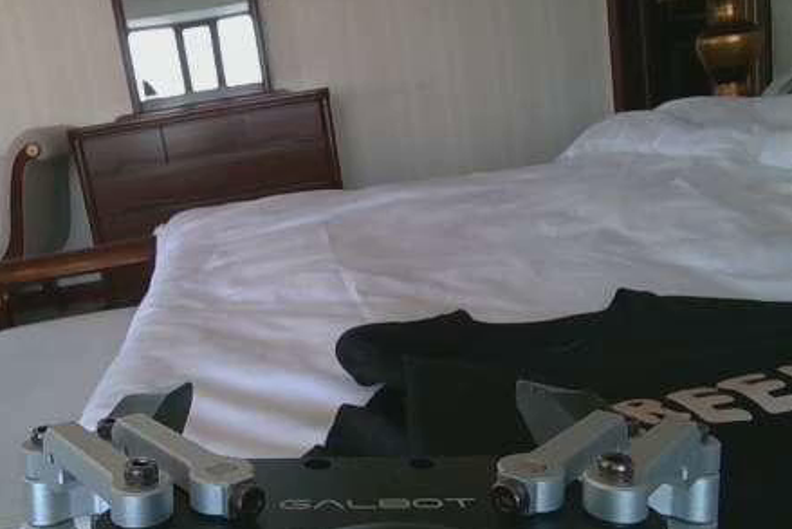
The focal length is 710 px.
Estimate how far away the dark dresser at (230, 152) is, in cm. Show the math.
True span ≈ 112.6 cm
Edge pixels: (83, 189), (332, 127)
Span in pixels = sqrt((332 - 83)^2 + (189 - 127)^2) = 257 px
Distance = focal length * true span / span in pixels = 710 * 112.6 / 257 = 311.1 cm
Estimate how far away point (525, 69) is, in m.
3.689
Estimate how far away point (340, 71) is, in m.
3.605
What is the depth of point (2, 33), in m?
3.415
